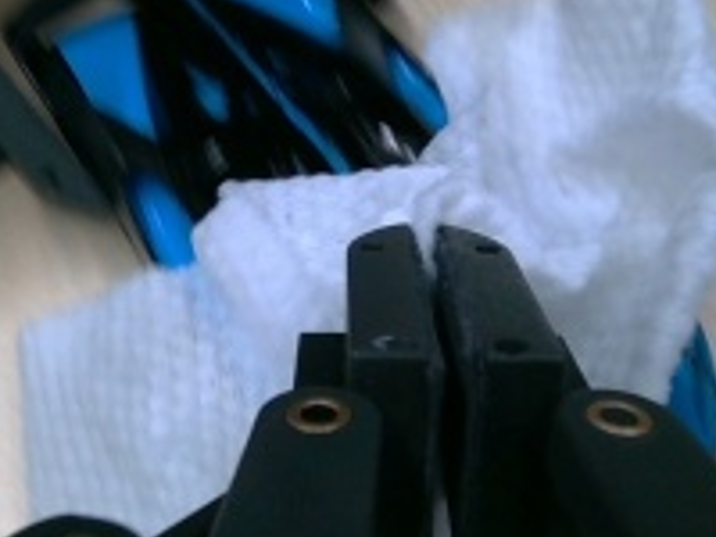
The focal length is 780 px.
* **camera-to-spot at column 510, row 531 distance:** 0.074 m
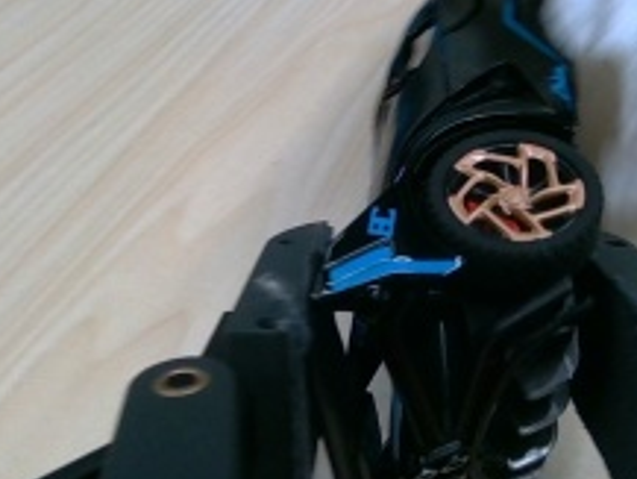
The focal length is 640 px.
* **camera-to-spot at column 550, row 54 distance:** 0.095 m
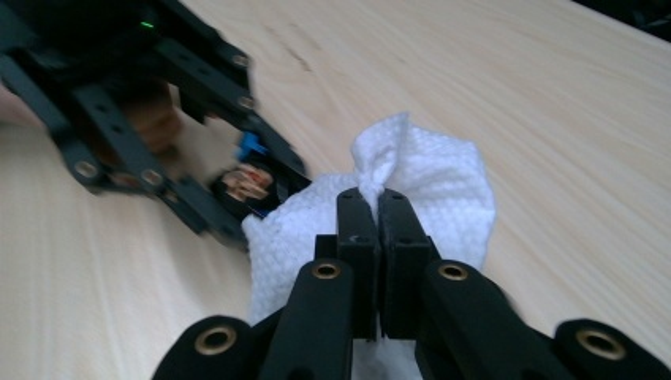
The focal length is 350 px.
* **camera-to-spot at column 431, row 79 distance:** 0.291 m
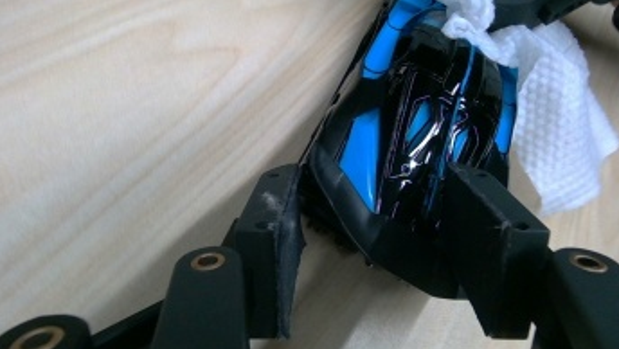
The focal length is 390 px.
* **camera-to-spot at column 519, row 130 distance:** 0.142 m
